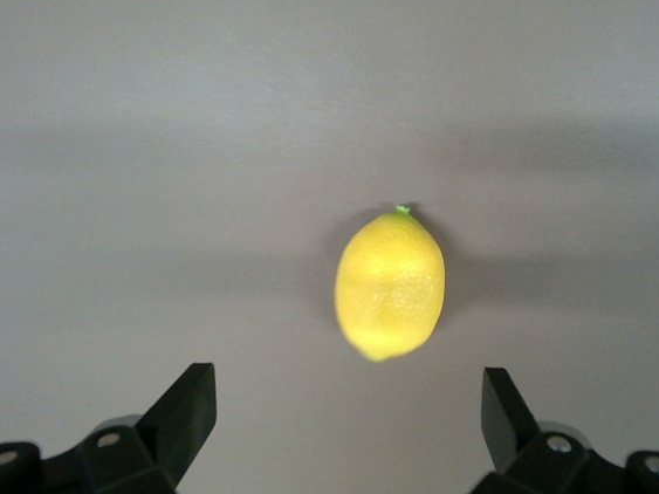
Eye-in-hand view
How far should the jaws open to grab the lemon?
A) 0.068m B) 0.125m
A

